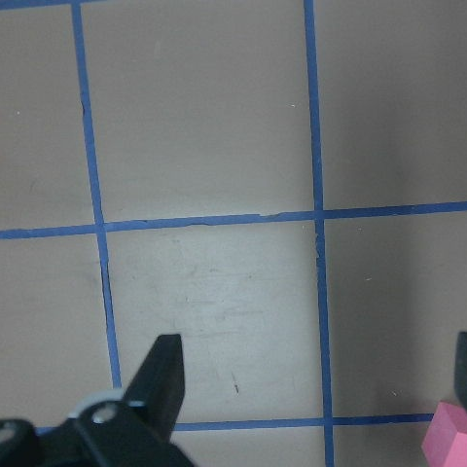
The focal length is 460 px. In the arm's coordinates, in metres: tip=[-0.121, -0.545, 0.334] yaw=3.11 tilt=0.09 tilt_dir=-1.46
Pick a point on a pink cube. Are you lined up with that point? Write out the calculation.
Pink cube: pixel (454, 443)
Spot straight below the gripper: (308, 232)
Offset right in the image ~ 0.143 m
Offset up in the image ~ -0.204 m
Image right, in the arm's axes = (cos(yaw), sin(yaw)) = (cos(3.11), sin(3.11)) = (-1.000, 0.032)
Image up, in the arm's axes = (-sin(yaw), cos(yaw)) = (-0.032, -1.000)
Move = offset right * image right + offset up * image up = 0.143 * (-1.000, 0.032) + (-0.204) * (-0.032, -1.000) = (-0.136, 0.209) m
Goal = tip + move = (-0.121, -0.545) + (-0.136, 0.209) = (-0.257, -0.336) m
Distance to move = sqrt((-0.136)**2 + 0.209**2) = 0.249 m
Lined up (within 0.02 m)? 0.249 >= 0.02, so no
